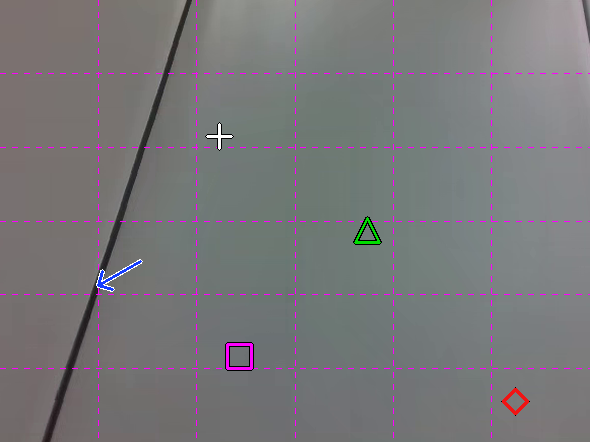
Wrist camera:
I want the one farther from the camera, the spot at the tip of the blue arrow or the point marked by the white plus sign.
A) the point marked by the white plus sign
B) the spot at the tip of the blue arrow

A

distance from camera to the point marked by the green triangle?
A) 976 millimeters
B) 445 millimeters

B

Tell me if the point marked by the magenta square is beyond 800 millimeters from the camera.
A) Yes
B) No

B

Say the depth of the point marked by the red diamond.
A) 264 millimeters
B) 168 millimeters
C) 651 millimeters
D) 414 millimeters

D

